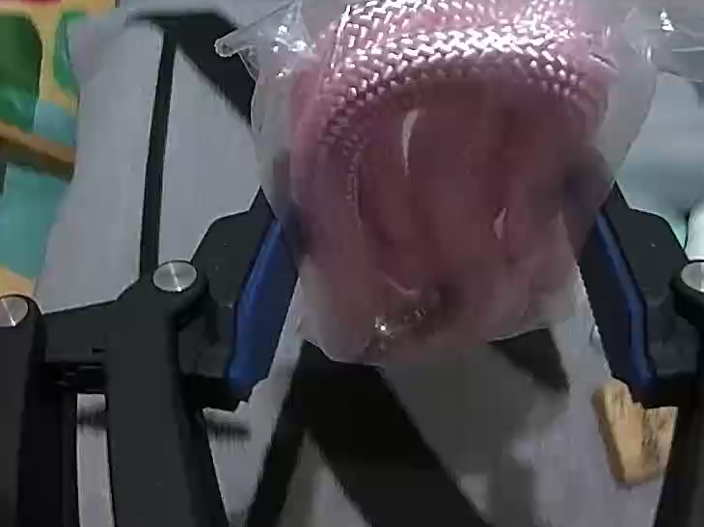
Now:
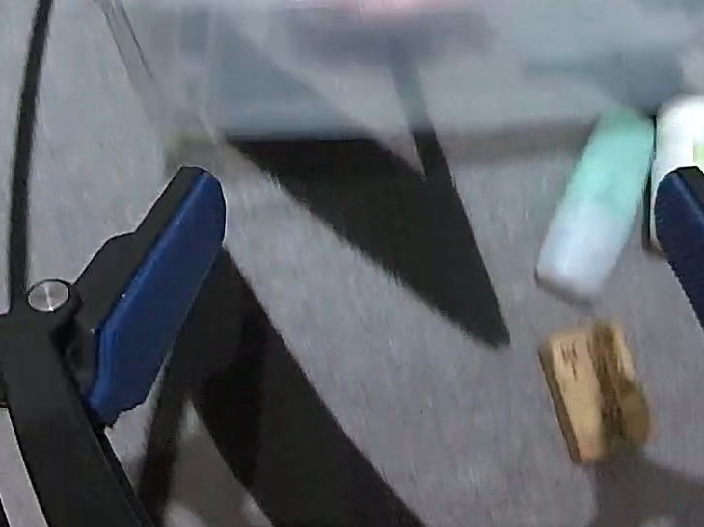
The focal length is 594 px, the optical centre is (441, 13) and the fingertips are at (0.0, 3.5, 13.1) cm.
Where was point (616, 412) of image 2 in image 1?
[653, 442]
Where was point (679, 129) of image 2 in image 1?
out of view
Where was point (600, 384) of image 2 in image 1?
[642, 422]
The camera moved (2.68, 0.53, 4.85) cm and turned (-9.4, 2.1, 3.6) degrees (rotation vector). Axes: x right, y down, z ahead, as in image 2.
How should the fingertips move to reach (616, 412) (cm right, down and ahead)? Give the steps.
Match in image 1: (653, 442)
Lens distortion: too large to triangulate
Depth by eye: about 13.2 cm
Right of the camera: about 4.9 cm
Down from the camera: about 11.1 cm
Offset = (right, down, depth) - fingertips = (4.9, 11.1, 13.2) - (0.0, 3.5, 13.1) = (4.9, 7.6, 0.1) cm
Between the fingers? no
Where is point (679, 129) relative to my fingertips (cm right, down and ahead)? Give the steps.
Match in image 1: out of view, so can't triangulate
Depth by eye: about 18.8 cm
Right of the camera: about 8.1 cm
Down from the camera: about 4.0 cm
Offset = (right, down, depth) - fingertips = (8.1, 4.0, 18.8) - (0.0, 3.5, 13.1) = (8.1, 0.5, 5.7) cm
Between the fingers? no
